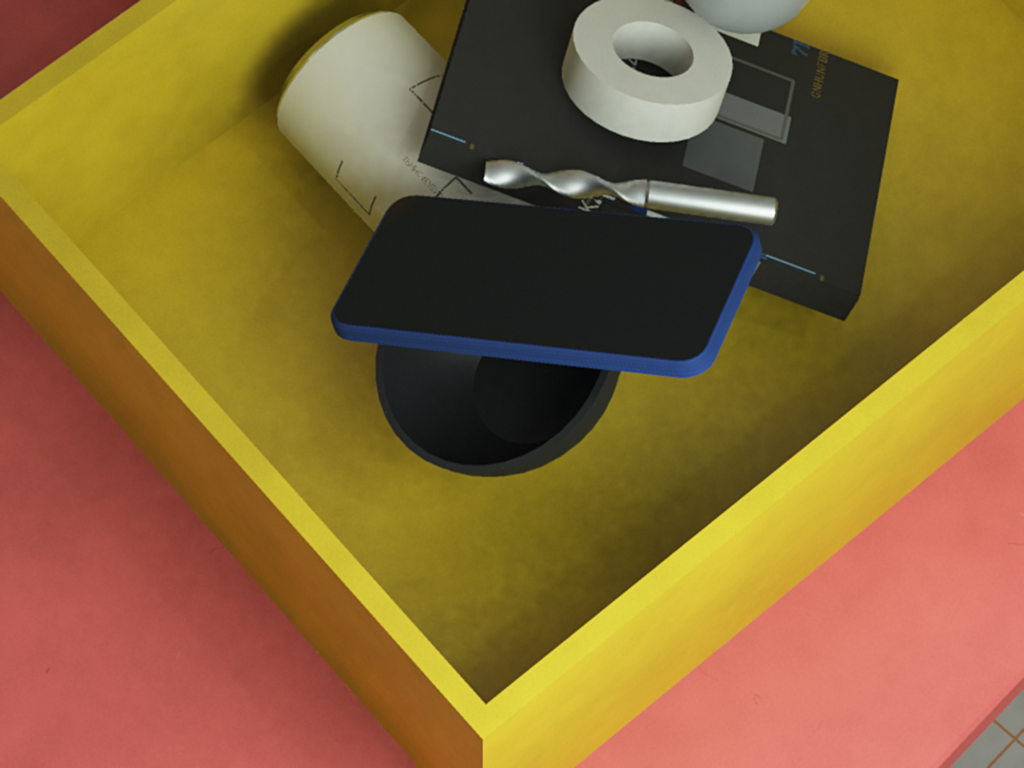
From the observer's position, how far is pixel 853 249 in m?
1.295

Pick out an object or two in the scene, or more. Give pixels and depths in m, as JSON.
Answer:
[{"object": "phone", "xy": [549, 285], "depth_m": 1.209}, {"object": "book", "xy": [754, 144], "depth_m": 1.312}]

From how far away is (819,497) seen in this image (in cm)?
121.3

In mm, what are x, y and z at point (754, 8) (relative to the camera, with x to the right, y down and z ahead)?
(92, -143, 1289)

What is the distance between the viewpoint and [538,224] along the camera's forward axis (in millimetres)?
1233

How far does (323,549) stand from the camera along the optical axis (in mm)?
1166

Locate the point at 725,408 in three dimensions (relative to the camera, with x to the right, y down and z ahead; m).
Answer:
(0.083, 0.009, 1.316)

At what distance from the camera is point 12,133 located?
1.243m

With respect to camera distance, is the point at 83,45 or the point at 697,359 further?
the point at 83,45

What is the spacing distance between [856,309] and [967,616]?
13.2cm

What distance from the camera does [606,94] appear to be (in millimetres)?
1273

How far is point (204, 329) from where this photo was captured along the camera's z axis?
1329mm

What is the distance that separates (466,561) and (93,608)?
5.60 inches

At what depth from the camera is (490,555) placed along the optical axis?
1291 millimetres

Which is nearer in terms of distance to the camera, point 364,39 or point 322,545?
point 322,545

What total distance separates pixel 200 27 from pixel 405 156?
0.091 meters

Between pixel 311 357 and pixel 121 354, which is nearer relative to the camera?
pixel 121 354

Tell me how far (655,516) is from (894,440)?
0.371 ft
